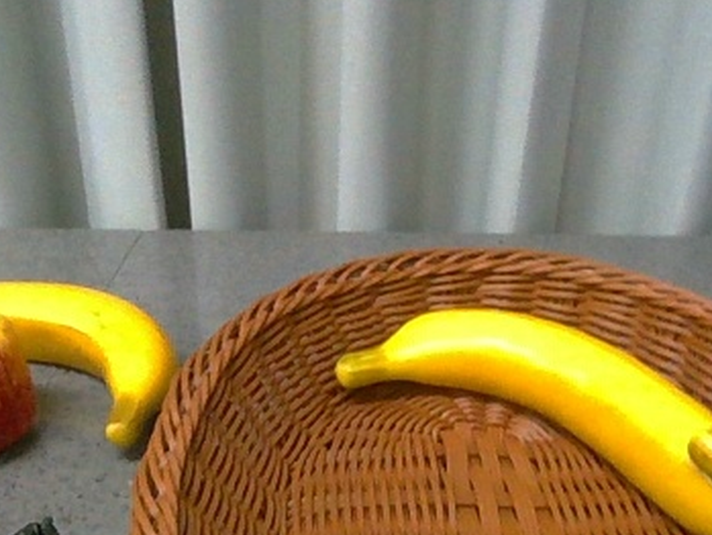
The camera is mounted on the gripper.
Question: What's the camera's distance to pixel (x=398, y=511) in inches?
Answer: 12.5in

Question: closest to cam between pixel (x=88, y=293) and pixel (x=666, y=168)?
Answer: pixel (x=88, y=293)

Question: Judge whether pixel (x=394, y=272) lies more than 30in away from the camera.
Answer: no

